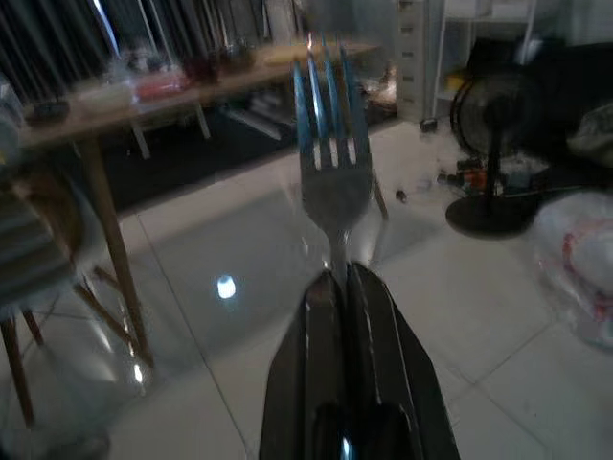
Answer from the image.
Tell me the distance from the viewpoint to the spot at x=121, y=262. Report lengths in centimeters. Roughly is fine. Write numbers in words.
one hundred twelve centimetres
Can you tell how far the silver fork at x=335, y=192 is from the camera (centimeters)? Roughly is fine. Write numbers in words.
twelve centimetres
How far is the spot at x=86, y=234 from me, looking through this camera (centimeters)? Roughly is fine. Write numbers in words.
one hundred three centimetres
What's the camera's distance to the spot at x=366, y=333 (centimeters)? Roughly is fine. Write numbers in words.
eight centimetres
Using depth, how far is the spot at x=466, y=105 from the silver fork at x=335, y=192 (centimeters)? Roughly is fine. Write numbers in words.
one hundred thirty-four centimetres
